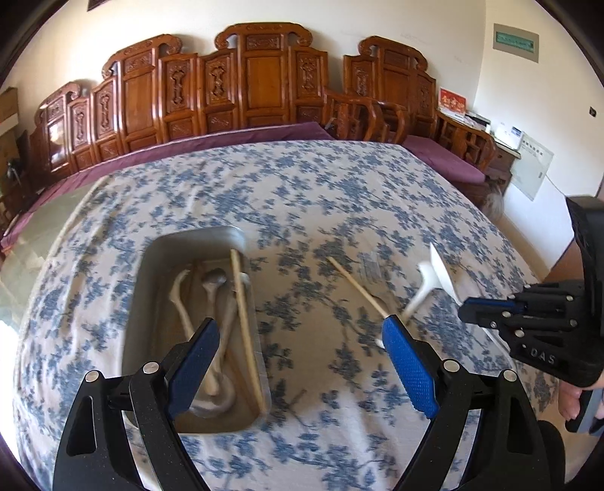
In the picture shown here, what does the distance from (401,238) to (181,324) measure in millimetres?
328

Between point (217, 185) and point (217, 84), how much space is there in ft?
3.116

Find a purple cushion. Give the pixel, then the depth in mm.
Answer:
(241, 136), 964 mm

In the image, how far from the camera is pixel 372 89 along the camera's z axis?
42.62 inches

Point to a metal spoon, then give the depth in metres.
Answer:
[213, 279], 0.262 metres

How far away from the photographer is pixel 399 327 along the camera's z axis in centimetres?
10.2

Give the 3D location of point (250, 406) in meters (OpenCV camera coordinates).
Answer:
(-0.045, 0.133, 0.173)

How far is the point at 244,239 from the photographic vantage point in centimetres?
25.3

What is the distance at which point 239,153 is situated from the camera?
54.4 centimetres

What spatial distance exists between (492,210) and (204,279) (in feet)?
6.242

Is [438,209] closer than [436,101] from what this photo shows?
Yes

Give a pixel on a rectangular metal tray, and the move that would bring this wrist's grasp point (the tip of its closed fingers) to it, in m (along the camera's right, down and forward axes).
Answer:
(150, 264), offset (-0.173, -0.026, 0.096)

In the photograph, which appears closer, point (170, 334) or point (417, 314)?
point (170, 334)

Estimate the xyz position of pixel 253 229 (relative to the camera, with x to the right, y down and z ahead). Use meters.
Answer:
(-0.070, -0.041, 0.334)

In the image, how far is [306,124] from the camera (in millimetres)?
1099

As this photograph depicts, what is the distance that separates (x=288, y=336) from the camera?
225mm

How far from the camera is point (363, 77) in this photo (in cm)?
103.6

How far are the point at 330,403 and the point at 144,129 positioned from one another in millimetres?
1431

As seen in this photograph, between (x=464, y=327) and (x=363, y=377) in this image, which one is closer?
(x=363, y=377)

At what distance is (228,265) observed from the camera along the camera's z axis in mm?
278
